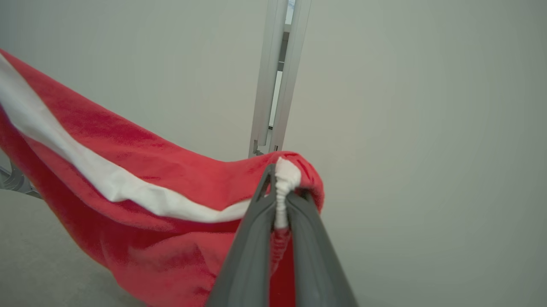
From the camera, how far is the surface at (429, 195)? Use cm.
Estimated at 44.1 cm.
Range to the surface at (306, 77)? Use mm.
Maybe 442 mm.
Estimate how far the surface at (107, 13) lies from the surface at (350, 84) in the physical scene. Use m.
About 0.622 m apart.
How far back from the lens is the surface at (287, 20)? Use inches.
The camera is 16.4 in from the surface at (287, 20).
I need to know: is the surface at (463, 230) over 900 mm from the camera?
no
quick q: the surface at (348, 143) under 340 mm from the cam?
no
